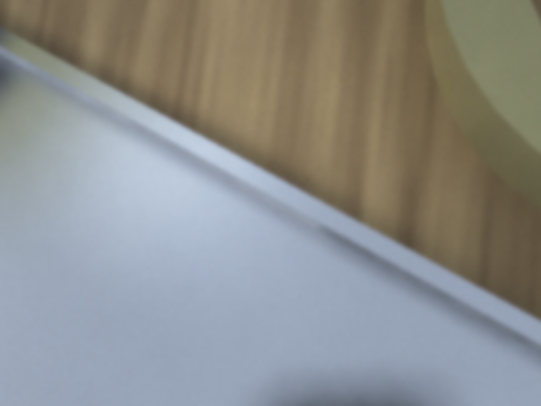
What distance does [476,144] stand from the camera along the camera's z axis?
0.176m

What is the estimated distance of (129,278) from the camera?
176mm

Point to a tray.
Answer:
(135, 360)

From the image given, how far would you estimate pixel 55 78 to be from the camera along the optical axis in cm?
18.2

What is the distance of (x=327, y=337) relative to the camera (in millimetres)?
169

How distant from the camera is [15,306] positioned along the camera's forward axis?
0.177 meters

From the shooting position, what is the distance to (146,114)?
176 mm

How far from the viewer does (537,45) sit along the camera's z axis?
15.9 cm
